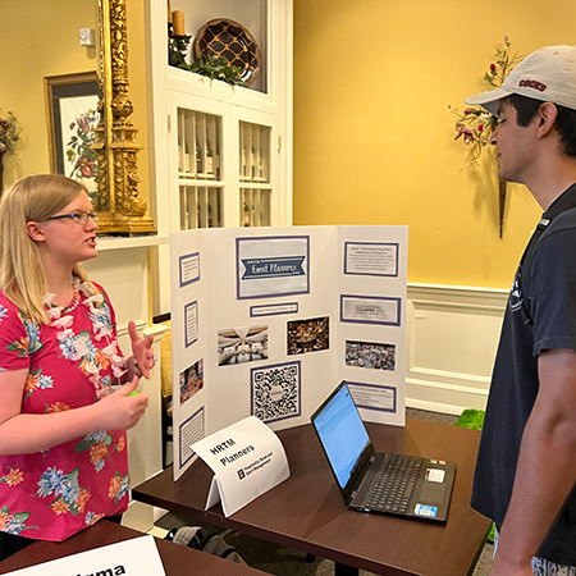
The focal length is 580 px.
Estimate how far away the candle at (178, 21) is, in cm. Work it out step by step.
Opposite edges: (177, 10), (179, 36)
Real span ≈ 15.1 cm
Span in the image = √((179 - 177)² + (36 - 10)²) = 26 px
Depth = focal length × real span / span in the image = 580 × 15.1 / 26 = 336.8 cm
